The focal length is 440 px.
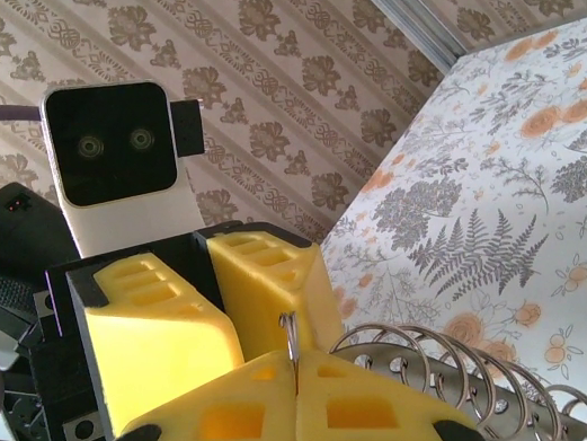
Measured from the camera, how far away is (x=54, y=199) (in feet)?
2.160

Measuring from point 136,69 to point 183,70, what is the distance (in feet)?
0.226

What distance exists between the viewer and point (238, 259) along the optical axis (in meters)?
0.134

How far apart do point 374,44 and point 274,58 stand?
0.181 meters

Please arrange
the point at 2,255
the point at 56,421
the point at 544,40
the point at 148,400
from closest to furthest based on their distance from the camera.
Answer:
1. the point at 148,400
2. the point at 56,421
3. the point at 2,255
4. the point at 544,40

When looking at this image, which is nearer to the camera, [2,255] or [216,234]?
[216,234]

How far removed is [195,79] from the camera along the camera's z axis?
683 millimetres

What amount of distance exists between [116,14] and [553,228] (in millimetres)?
636

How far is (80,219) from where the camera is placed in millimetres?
160

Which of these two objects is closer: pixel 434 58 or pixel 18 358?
pixel 18 358

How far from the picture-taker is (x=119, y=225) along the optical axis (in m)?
0.167

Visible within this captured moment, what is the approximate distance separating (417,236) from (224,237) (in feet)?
1.241

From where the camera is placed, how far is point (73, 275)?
5.05 inches

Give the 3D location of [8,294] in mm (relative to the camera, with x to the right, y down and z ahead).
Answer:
(-134, 35, 205)

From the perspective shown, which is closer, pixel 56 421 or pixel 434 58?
pixel 56 421

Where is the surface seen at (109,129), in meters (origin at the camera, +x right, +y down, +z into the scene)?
(-0.067, -0.033, 0.158)

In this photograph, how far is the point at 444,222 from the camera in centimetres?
47.0

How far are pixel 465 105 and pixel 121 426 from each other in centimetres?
60.2

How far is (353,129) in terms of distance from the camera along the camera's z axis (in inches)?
30.07

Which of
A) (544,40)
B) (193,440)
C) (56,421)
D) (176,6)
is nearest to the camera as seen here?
(193,440)

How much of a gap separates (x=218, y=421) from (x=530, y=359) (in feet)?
0.950

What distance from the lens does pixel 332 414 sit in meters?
0.071

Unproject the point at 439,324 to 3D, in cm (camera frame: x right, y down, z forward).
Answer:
(12.7, 9.0, 38.6)
